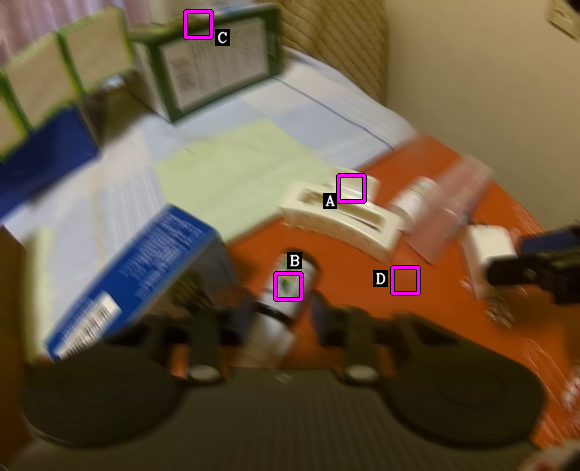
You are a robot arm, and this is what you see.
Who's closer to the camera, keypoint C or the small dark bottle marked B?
The small dark bottle marked B.
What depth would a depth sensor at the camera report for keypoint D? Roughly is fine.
18cm.
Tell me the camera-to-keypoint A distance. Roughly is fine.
20cm.
